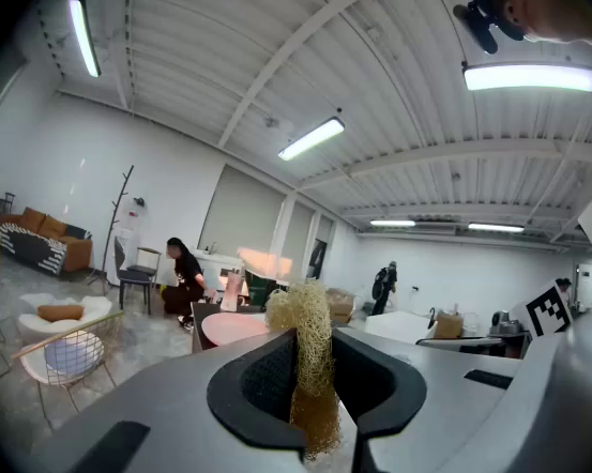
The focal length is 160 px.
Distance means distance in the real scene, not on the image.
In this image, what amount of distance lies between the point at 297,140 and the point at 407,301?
485.4cm

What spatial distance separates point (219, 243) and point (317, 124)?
270.7 cm

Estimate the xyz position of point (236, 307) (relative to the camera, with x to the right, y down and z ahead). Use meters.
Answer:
(-0.304, 0.349, 0.745)

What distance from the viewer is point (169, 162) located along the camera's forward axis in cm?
242.8

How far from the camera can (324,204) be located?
14.363 ft

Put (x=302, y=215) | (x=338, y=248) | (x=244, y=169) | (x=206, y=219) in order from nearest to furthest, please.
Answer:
(x=206, y=219)
(x=244, y=169)
(x=302, y=215)
(x=338, y=248)

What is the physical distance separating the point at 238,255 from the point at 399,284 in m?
4.523

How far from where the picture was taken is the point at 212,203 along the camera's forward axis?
9.964 ft

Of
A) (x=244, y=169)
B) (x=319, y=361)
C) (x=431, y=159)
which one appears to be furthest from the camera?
(x=244, y=169)

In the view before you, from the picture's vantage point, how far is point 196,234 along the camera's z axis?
9.135ft

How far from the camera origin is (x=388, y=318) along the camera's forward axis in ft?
6.469

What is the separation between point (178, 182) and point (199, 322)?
116.62 inches

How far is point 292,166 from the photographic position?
3.316 metres

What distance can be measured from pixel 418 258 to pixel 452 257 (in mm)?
977

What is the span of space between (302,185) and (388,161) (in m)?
2.034

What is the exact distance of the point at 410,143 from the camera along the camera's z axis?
5.860 ft

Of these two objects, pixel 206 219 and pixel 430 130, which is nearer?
pixel 430 130

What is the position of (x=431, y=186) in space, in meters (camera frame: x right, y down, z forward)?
(2.501, -0.989, 2.395)

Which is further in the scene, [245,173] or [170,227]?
[245,173]

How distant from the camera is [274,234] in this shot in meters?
3.920

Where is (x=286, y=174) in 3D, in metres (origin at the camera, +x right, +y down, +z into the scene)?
(-0.232, -1.417, 3.647)

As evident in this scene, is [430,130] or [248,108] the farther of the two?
[248,108]

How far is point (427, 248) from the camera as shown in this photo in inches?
149.18
